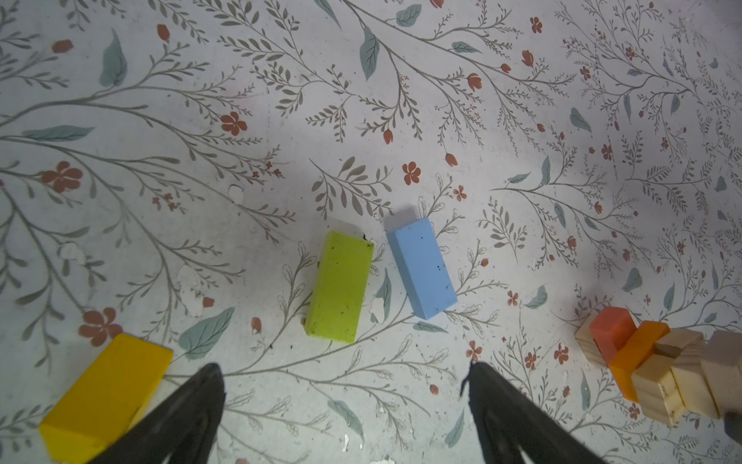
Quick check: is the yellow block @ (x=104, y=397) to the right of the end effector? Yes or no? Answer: no
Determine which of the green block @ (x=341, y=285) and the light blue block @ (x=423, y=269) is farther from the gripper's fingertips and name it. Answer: the light blue block
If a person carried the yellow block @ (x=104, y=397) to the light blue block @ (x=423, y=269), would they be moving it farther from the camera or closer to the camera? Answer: farther
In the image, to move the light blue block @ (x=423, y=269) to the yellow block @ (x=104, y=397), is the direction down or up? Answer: down
